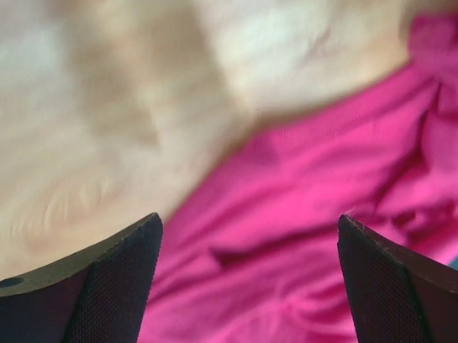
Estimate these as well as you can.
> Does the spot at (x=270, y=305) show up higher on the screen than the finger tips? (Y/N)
N.
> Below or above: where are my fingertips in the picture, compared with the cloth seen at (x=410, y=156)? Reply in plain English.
In the picture, the fingertips are below the cloth seen at (x=410, y=156).
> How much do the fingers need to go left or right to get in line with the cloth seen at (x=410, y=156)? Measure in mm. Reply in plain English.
Taken left-right from the claw, the cloth seen at (x=410, y=156) is located 107 millimeters to the right.
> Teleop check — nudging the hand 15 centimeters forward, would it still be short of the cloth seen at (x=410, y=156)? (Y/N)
N.
